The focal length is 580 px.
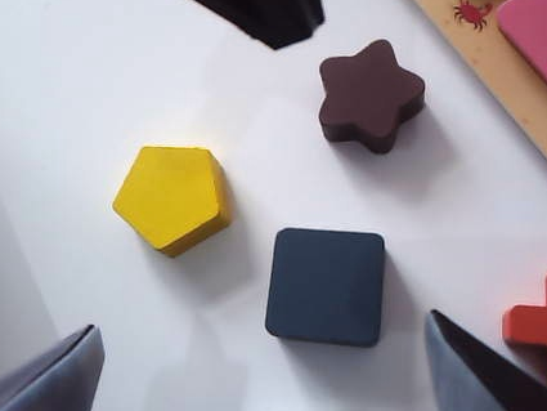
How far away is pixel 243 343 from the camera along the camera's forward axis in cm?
18.5

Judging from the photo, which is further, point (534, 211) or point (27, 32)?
point (27, 32)

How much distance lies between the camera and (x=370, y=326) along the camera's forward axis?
0.530ft

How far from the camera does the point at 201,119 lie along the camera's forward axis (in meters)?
0.207

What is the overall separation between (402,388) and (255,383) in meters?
0.045

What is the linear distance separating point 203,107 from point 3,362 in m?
0.111

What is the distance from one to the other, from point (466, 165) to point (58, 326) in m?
0.144

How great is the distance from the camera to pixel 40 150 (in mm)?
217

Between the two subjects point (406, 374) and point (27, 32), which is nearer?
point (406, 374)

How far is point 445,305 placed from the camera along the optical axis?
0.573ft

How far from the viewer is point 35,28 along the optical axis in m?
0.232

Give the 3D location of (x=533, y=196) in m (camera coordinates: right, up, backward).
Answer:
(0.079, 0.003, -0.176)

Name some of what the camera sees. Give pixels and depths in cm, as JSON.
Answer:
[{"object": "cube", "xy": [326, 284], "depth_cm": 16.8}, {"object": "counter", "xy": [31, 77], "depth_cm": 22.6}]

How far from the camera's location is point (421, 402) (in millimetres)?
170

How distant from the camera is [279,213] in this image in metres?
0.192

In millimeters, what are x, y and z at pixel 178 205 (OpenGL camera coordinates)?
(-30, 0, -185)

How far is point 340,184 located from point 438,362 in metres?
0.094
